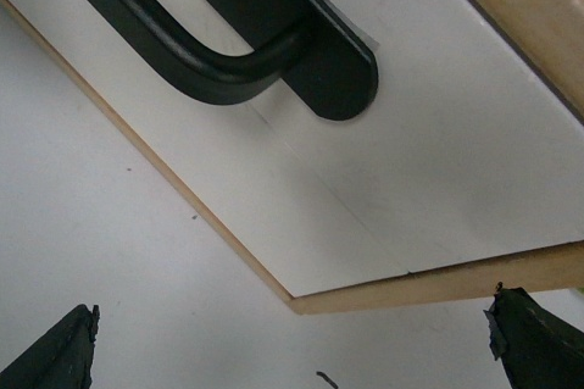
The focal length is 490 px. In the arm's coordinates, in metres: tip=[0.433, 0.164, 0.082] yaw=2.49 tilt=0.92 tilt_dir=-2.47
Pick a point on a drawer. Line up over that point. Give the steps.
Drawer: pixel (451, 132)
Spot straight below the gripper: (146, 348)
Error right in the picture ≈ 0.035 m
Error up in the picture ≈ 0.038 m
Picture right, in the arm's axes = (cos(yaw), sin(yaw)) = (cos(2.49), sin(2.49)) = (-0.795, 0.606)
Picture up, in the arm's axes = (-sin(yaw), cos(yaw)) = (-0.606, -0.795)
Move = error right · picture right + error up · picture up = 0.035 · (-0.795, 0.606) + 0.038 · (-0.606, -0.795) = (-0.051, -0.009) m
Goal = tip + move = (0.433, 0.164) + (-0.051, -0.009) = (0.382, 0.155) m
Distance to move = √((-0.051)² + (-0.009)²) = 0.052 m
Lined up before the move (within 0.02 m)? 0.052 ≥ 0.02, so no
